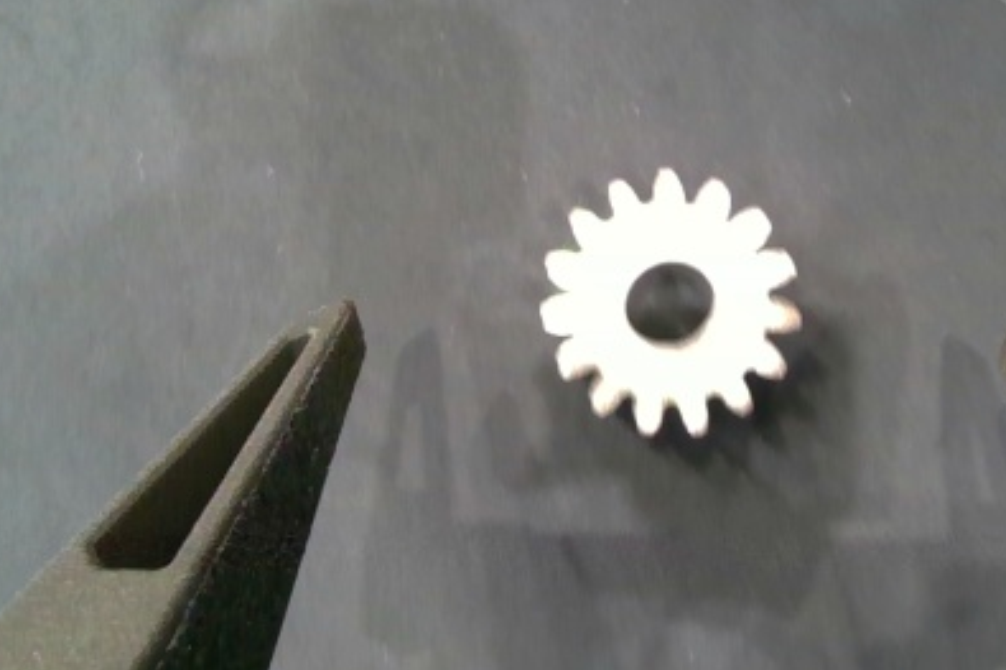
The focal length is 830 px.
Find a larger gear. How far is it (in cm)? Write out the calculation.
Pixel: (668, 373)
Endpoints: (563, 341), (791, 262)
Size in the image = sqrt((791 - 563)^2 + (341 - 262)^2) = 241 px
Physical size: about 4.1 cm
Depth = focal length * physical size / size in the image = 830 * 4.1 / 241 = 14.1 cm
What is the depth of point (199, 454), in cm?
9.2
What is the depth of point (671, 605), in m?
0.164
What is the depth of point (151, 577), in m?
0.075
